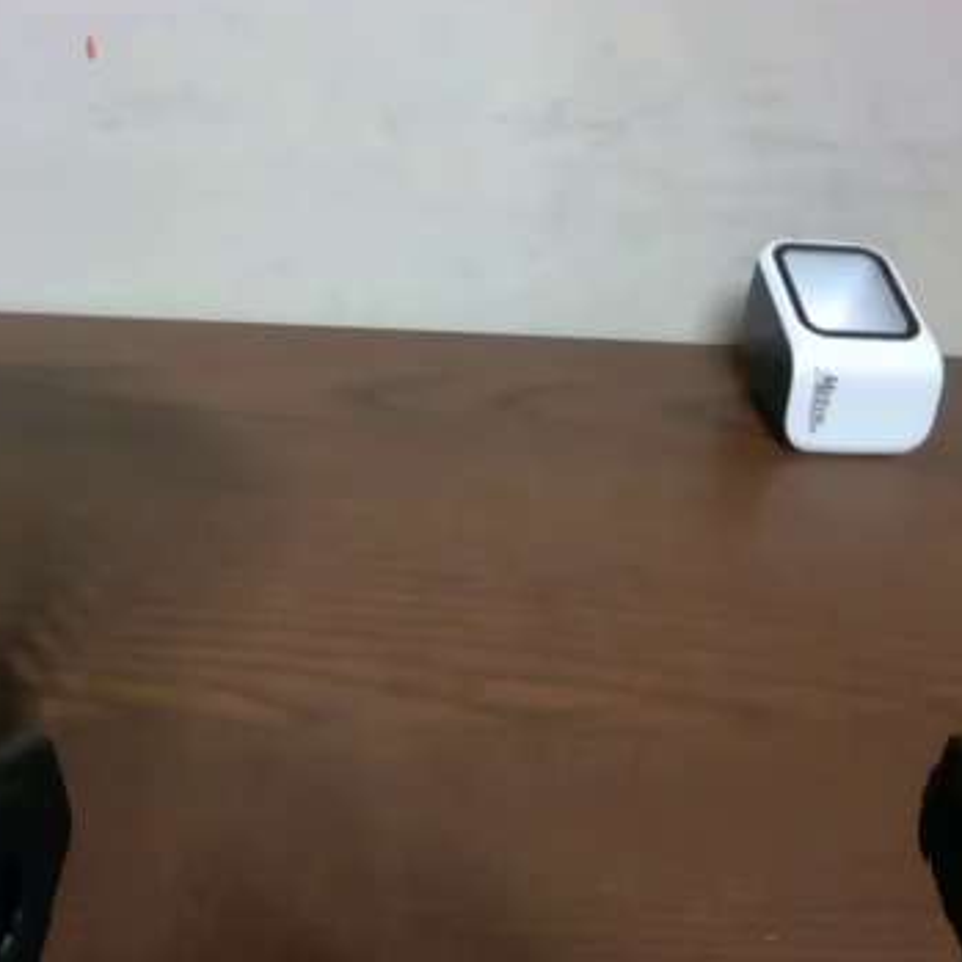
The approach-axis offset between the TCP and the white barcode scanner is 37.8 cm.
For the fingers to line up with the white barcode scanner, the hand should shift 18.6 cm to the right.
